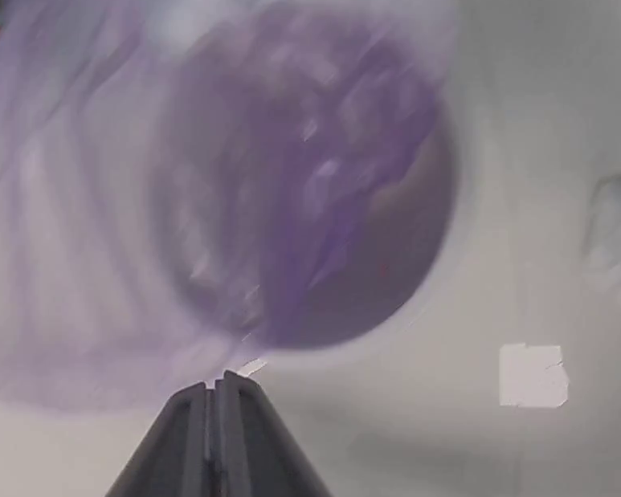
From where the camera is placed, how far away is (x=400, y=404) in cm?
44.8

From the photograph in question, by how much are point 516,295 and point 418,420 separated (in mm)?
164

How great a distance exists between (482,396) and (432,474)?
10.5cm

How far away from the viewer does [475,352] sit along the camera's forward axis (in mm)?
413

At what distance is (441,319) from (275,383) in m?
0.219

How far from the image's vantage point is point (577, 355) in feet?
1.210

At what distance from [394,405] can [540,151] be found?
294mm

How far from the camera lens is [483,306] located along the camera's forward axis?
0.408 m

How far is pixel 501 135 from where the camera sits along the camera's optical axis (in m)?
0.390

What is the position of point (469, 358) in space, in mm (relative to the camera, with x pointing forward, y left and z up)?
(415, -160, -111)

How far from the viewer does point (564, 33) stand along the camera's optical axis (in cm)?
35.0

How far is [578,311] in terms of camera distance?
367 millimetres

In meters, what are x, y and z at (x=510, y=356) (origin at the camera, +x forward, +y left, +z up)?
(0.397, -0.195, -0.107)

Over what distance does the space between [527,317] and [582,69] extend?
23.7cm

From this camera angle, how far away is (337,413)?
481 millimetres

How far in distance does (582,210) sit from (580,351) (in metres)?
0.127

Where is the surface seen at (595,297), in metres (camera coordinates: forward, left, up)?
(0.360, -0.263, -0.052)

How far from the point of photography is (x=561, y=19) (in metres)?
0.349
